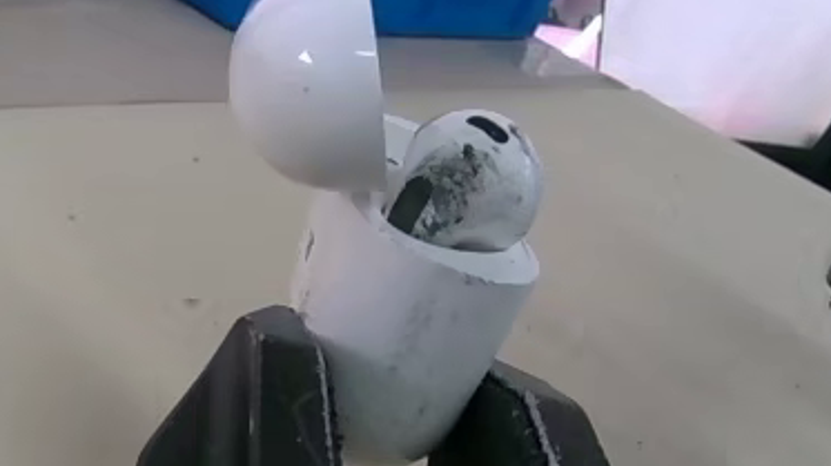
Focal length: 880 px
Q: To slide the lid toward the earbud @ (468, 183), which way do I push it, right or left, from the camera's view?
A: Right
Q: Taking error as where the robot ended minus where it should be, in image x increasing rightward: if it should be at the earbud @ (468, 183) but ended at the lid, is the error negative or positive?
A: Negative
